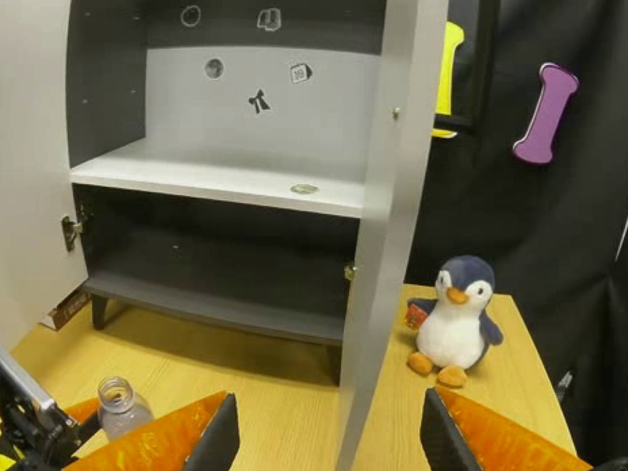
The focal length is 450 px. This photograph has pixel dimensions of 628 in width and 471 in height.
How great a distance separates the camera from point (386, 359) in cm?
72.2

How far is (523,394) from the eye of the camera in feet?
2.10

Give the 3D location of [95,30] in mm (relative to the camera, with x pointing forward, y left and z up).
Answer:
(557, 360, 379)

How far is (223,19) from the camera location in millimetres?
653

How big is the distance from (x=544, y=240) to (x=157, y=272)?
97.4 cm

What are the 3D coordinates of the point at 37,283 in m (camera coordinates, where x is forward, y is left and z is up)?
(0.569, 0.437, -0.086)

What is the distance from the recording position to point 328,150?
0.72 metres

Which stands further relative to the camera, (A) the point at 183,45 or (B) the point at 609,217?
(B) the point at 609,217

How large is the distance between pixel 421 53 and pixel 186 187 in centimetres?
41.3

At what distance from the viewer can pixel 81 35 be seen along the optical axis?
530mm

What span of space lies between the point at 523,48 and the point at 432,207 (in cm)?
50.2

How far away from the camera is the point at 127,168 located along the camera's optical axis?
24.21 inches

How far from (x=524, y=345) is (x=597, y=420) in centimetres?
70.6

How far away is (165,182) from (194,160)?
0.424 feet

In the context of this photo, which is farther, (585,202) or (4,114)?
(585,202)

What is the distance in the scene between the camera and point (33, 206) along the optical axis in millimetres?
538

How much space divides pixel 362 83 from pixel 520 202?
603mm

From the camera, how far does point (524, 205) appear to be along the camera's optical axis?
101.0 cm

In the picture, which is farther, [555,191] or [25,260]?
[555,191]

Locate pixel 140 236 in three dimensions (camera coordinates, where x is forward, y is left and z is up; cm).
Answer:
(84.5, 36.4, -0.2)

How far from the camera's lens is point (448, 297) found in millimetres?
632

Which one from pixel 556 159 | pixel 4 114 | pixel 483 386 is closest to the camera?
pixel 4 114

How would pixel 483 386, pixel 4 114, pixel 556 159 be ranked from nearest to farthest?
pixel 4 114, pixel 483 386, pixel 556 159
